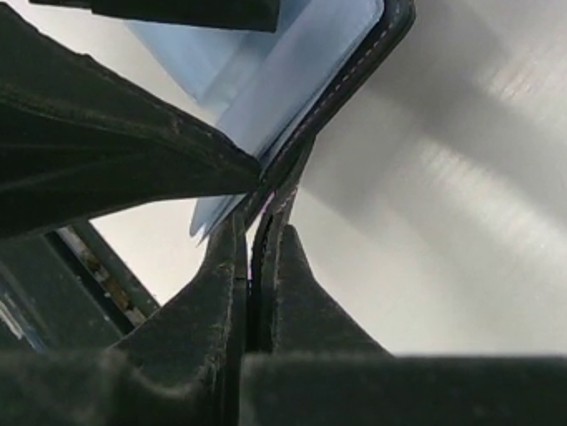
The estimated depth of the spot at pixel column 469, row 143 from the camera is 8.0 in.
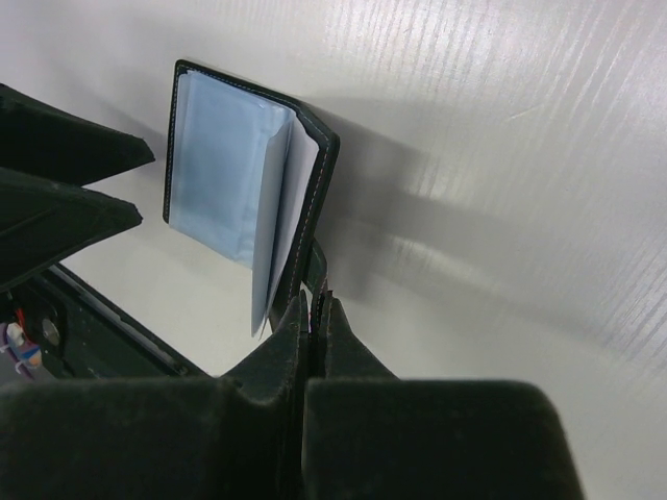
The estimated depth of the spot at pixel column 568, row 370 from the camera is 6.9 in.
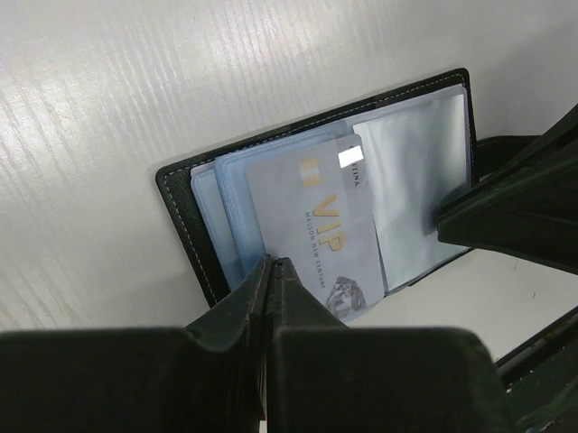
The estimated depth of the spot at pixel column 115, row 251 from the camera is 5.4 in.
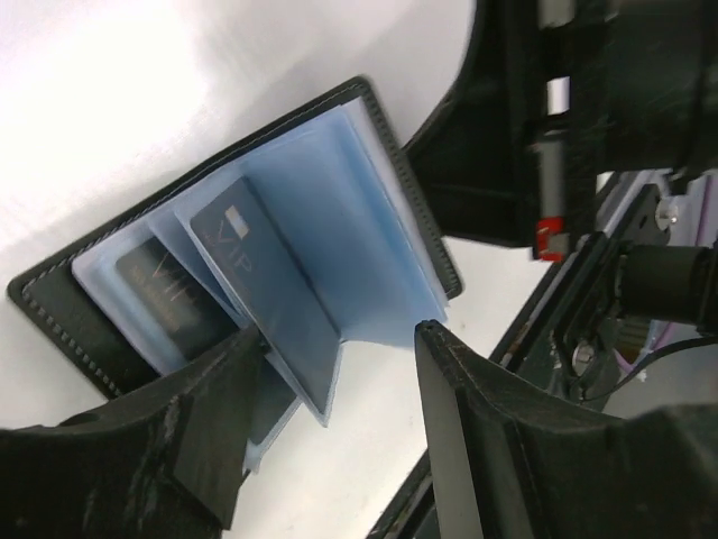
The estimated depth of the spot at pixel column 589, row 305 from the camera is 13.7 in.
